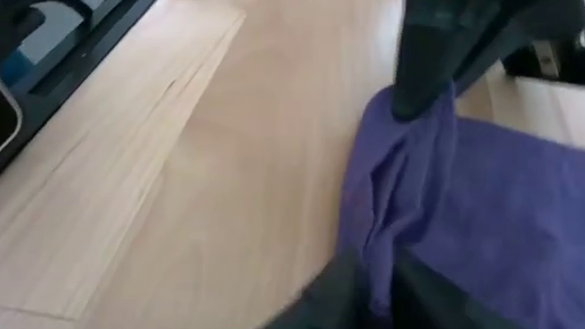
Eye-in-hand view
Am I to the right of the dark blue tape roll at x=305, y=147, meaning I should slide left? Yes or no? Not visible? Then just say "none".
none
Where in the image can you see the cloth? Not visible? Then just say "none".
x=543, y=240
